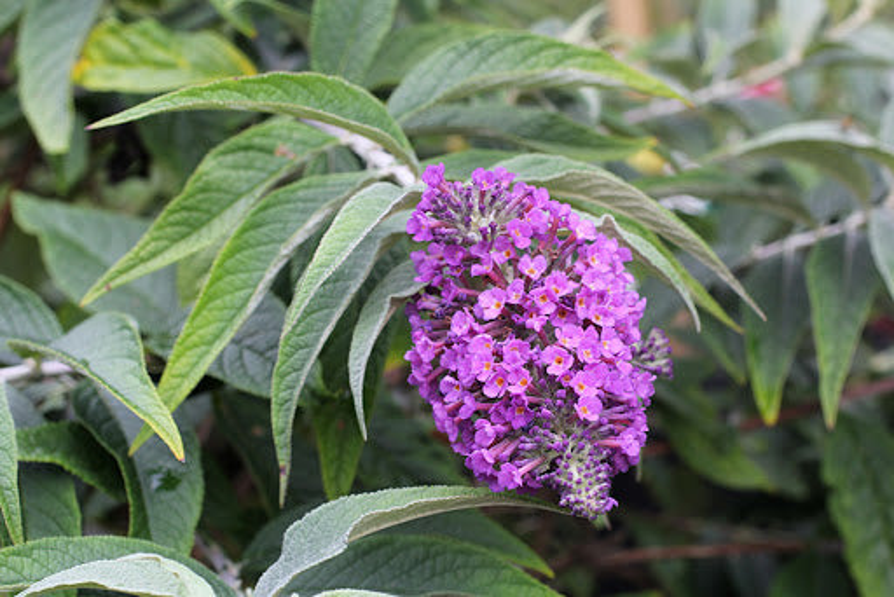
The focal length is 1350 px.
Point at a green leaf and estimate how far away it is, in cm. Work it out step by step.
Position in the image: (287, 102)
Opposite edges: (95, 123), (398, 126)
Size in the image = sqrt((398 - 95)^2 + (126 - 123)^2) = 303 px
Actual size ≈ 8.5 cm
Distance = focal length * actual size / size in the image = 1350 * 8.5 / 303 = 37.9 cm
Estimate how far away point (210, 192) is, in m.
0.412
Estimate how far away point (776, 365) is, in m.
0.514
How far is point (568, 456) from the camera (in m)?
0.343
